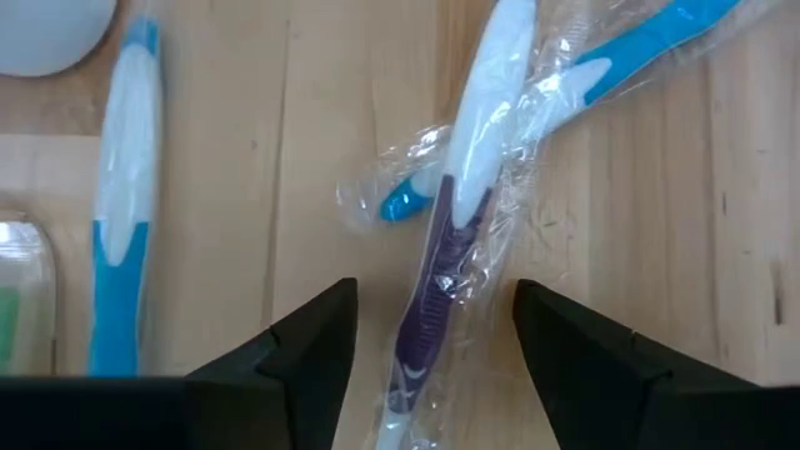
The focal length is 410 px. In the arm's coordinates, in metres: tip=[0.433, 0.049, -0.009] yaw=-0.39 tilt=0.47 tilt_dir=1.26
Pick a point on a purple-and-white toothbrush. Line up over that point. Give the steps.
Purple-and-white toothbrush: at (446, 238)
Where the gripper would land: (439, 295)
Error right in the image ~ 0.002 m
Error up in the image ~ 0.015 m
Image right, in the arm's axes = (cos(yaw), sin(yaw)) = (cos(-0.39), sin(-0.39)) = (0.925, -0.380)
Image up, in the arm's axes = (-sin(yaw), cos(yaw)) = (0.380, 0.925)
Move = error right * image right + error up * image up = 0.002 * (0.925, -0.380) + 0.015 * (0.380, 0.925) = (0.008, 0.013) m
Target = tip + move = (0.433, 0.049) + (0.008, 0.013) = (0.441, 0.062) m
Length of the move = sqrt(0.008**2 + 0.013**2) = 0.015 m
Already lined up (within 0.02 m)? 0.015 < 0.02, so yes
